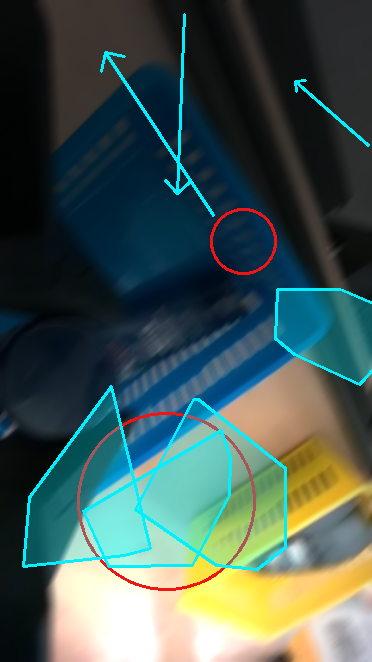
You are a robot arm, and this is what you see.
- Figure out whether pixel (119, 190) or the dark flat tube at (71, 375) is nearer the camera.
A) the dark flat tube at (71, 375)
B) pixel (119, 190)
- A)
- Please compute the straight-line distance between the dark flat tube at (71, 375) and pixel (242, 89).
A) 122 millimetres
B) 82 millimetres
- A)
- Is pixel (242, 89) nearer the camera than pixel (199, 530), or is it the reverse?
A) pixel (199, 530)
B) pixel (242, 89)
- B)
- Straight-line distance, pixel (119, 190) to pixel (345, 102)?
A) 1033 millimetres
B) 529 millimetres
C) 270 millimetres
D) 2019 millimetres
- A)
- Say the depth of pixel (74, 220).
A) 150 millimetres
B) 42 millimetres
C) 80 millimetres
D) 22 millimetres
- A)
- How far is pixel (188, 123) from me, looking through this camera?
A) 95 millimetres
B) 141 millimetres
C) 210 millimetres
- A)
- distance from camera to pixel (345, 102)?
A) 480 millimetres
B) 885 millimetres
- B)
